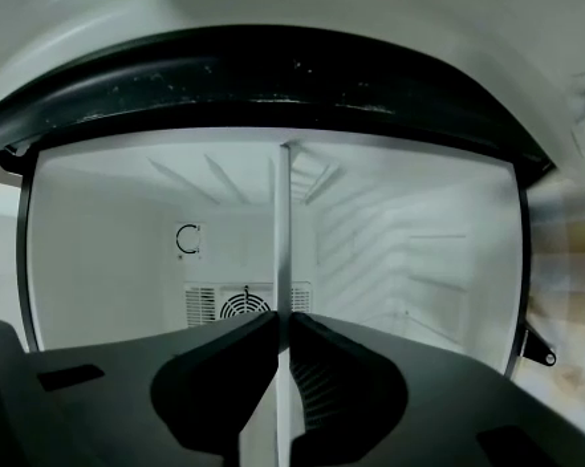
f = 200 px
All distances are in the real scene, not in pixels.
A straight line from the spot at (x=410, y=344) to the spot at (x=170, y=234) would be 295 millimeters long.
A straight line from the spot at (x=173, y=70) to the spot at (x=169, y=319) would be 302 millimeters long.
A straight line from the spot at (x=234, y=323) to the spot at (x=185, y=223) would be 223 millimeters long.
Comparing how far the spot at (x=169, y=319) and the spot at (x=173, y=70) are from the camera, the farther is the spot at (x=169, y=319).
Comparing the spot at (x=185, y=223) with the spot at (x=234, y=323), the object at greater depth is the spot at (x=185, y=223).
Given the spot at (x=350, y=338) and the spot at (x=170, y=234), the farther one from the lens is the spot at (x=170, y=234).
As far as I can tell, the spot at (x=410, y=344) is 68 millimeters from the camera.
